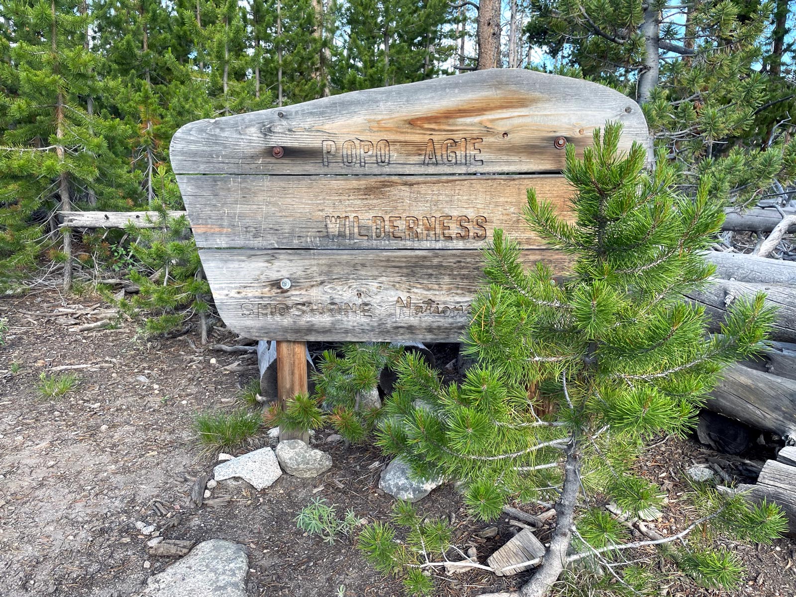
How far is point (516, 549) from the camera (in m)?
2.328
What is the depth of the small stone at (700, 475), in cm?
300.0
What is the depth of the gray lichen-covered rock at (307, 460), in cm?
319.7
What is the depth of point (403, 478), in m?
2.959
